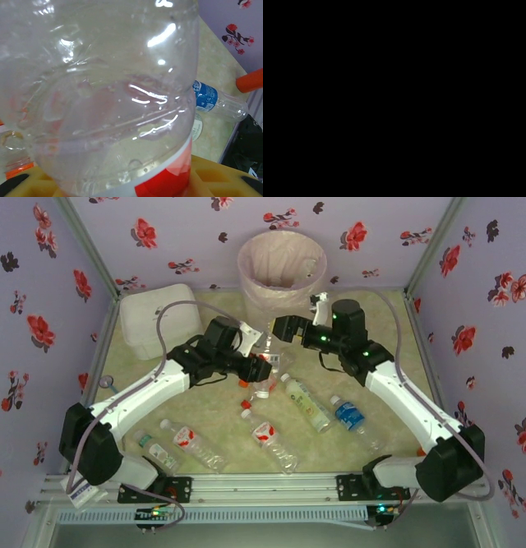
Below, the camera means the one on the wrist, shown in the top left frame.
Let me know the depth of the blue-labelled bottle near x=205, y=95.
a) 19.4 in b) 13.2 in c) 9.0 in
b)
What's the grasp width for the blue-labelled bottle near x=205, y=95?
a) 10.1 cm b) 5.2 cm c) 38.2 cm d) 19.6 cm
b)
